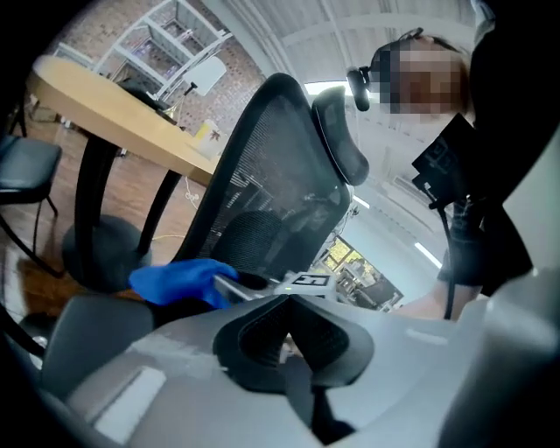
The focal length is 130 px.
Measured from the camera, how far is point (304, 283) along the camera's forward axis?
0.549ft

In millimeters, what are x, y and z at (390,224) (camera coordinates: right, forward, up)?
(3501, 3700, 90)

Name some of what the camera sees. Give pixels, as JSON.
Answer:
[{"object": "person", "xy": [491, 175]}, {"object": "blue wad", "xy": [178, 282]}]

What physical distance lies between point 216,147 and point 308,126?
0.277 m

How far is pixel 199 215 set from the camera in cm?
20.7

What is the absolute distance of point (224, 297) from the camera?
18.5cm

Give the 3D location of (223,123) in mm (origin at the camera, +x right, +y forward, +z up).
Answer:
(-1084, 1854, 1827)

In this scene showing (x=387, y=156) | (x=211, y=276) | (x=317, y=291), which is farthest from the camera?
(x=387, y=156)

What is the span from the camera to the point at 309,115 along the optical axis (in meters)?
0.258

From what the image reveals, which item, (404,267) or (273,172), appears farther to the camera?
(404,267)

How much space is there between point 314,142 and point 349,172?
19.4 cm

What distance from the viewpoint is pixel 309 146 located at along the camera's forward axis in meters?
0.306

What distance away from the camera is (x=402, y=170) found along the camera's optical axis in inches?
79.53

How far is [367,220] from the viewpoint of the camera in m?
4.173

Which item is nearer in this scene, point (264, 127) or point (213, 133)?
point (264, 127)

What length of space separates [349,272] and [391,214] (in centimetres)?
256.7

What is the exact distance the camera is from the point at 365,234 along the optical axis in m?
4.151

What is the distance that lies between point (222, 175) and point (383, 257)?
4957 mm
